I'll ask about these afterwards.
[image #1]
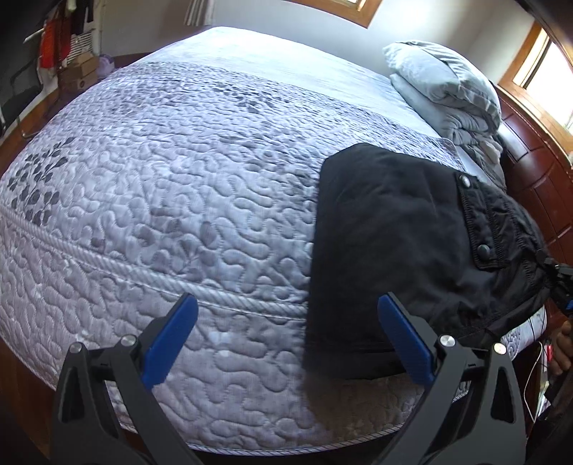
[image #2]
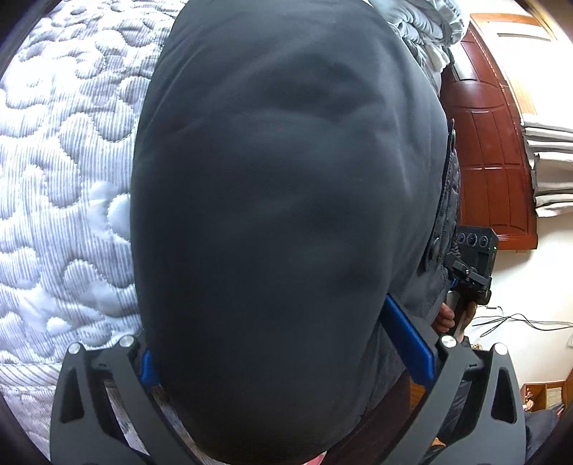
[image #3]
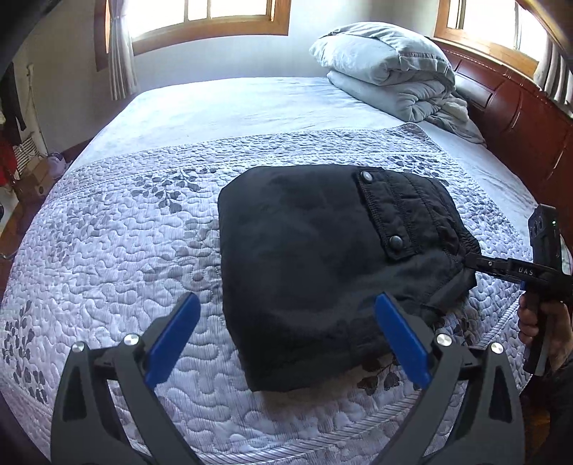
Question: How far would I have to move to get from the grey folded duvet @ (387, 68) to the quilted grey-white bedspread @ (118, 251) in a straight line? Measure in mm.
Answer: Approximately 1068 mm.

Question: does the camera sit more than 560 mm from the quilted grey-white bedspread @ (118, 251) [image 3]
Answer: No.

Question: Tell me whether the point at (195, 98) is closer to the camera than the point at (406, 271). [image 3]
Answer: No.

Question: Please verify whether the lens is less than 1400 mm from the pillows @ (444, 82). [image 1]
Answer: Yes.

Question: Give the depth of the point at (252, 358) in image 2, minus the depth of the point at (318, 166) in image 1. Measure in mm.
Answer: -262 mm.

